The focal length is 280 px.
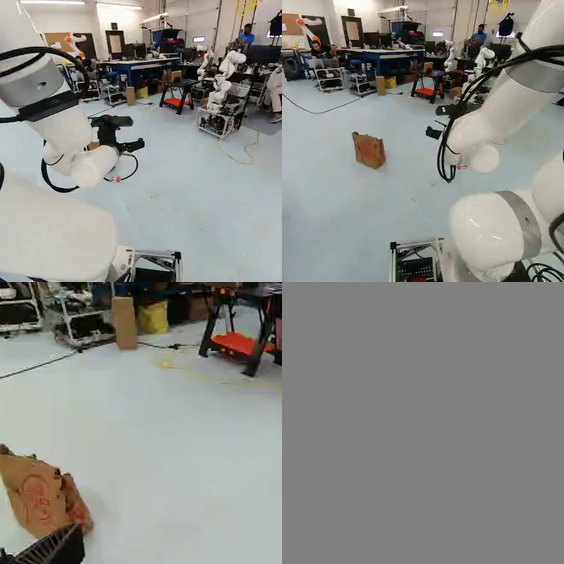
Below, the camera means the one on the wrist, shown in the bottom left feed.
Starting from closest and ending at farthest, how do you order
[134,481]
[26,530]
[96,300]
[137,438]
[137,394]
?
[26,530] → [134,481] → [137,438] → [137,394] → [96,300]

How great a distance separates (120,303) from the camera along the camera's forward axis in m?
2.838

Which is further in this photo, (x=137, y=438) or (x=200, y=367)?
(x=200, y=367)

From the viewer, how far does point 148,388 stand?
89.48 inches

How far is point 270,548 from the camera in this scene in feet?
3.252

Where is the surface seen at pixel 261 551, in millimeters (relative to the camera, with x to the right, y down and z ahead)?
(468, 500, 989)

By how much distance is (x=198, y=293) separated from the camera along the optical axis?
3683 millimetres

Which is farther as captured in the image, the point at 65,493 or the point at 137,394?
the point at 137,394

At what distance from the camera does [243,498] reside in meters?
1.231

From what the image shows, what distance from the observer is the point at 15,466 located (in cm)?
111.4

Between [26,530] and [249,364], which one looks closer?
[26,530]

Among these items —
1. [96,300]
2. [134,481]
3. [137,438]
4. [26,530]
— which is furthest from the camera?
[96,300]

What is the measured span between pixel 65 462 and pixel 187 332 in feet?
7.927

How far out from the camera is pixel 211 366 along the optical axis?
99.68 inches

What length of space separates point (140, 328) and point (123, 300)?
25.75 inches

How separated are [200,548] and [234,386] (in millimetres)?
1473

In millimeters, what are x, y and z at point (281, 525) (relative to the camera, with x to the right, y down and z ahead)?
(597, 431, 1078)

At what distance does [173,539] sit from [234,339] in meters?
2.058

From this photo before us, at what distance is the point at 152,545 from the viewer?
1078mm

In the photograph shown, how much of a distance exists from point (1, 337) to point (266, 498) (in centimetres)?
339.9

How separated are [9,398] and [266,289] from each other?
2012 millimetres

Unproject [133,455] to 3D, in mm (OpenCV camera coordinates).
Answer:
(-38, 177, 1576)

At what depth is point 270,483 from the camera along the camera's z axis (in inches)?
50.77
